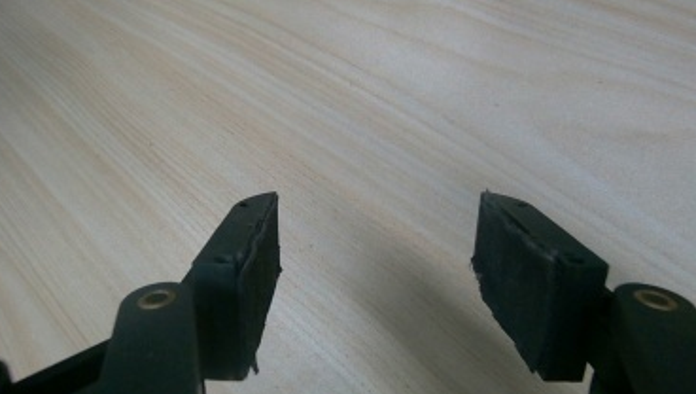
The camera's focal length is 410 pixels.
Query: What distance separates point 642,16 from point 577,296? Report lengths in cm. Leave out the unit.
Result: 12.4
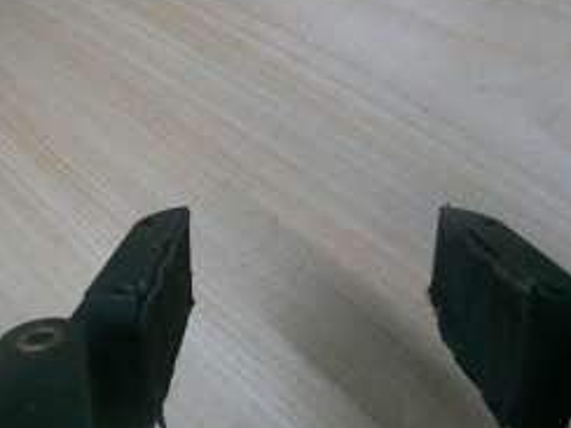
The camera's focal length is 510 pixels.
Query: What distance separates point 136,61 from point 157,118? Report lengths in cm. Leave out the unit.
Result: 2.5
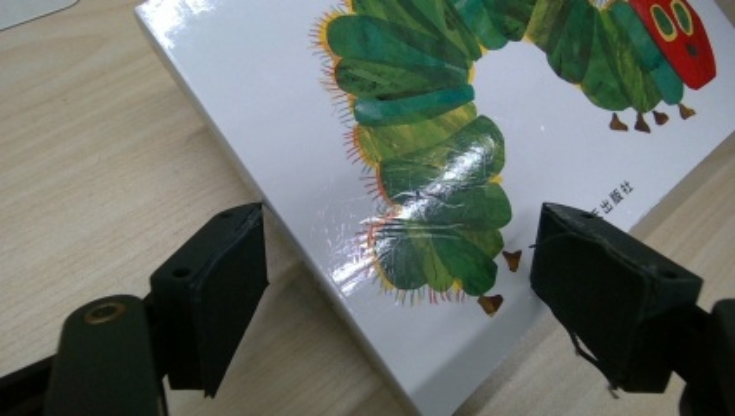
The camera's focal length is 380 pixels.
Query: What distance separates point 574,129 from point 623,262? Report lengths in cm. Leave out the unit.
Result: 5.8
